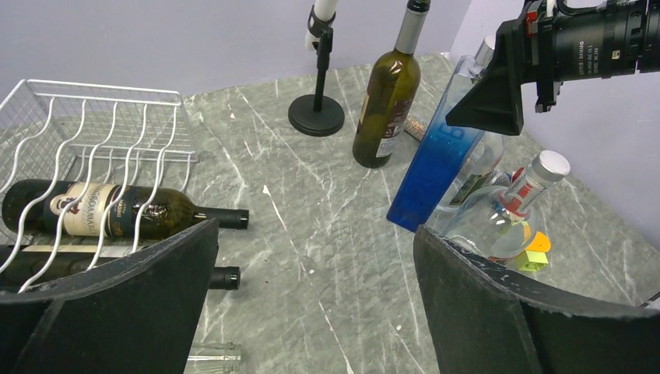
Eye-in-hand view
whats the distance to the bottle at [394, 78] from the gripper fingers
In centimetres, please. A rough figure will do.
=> 39
